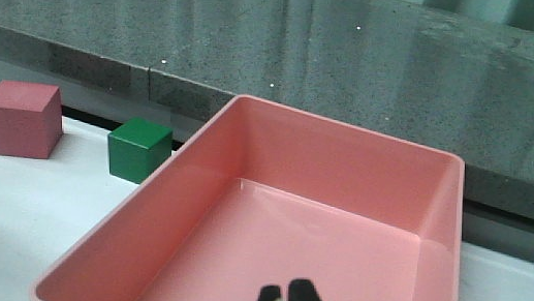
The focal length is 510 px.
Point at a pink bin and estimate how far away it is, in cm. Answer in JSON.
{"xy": [280, 193], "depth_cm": 56.6}
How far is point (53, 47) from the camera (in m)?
0.583
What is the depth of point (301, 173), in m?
0.551
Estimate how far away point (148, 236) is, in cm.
40.1
